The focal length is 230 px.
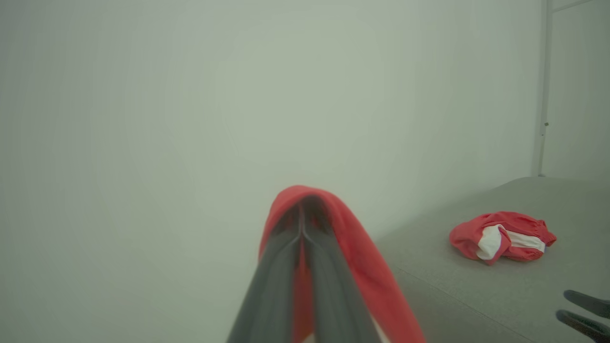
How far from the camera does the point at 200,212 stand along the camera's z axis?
1.897 ft

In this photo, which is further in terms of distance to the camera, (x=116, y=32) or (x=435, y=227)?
(x=435, y=227)

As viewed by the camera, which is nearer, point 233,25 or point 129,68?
point 129,68

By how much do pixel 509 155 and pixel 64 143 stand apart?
6.183 feet

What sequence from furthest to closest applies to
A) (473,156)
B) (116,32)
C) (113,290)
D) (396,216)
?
(473,156), (396,216), (113,290), (116,32)

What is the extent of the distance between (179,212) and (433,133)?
95.0 centimetres

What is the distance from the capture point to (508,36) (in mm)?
1077

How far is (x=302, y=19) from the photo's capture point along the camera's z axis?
0.607 m

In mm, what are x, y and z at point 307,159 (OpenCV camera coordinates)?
(3, -68, 695)

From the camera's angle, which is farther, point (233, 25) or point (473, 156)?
point (473, 156)

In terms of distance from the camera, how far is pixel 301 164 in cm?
68.9

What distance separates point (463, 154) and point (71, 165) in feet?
4.489

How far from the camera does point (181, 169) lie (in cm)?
54.1

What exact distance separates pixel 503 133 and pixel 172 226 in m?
1.605

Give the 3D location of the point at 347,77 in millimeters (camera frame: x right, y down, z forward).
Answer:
(125, -319, 702)

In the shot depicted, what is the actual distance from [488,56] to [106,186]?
149.4 cm

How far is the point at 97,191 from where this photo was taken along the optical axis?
0.471m

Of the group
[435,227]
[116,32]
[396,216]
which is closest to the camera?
[116,32]

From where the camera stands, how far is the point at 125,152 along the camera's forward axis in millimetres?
484

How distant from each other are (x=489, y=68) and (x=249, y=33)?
1.117 m

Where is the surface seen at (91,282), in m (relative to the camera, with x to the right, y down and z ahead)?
(-0.480, 0.225, 0.490)

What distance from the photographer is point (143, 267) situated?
53.6cm

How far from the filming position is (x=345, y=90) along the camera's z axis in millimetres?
708
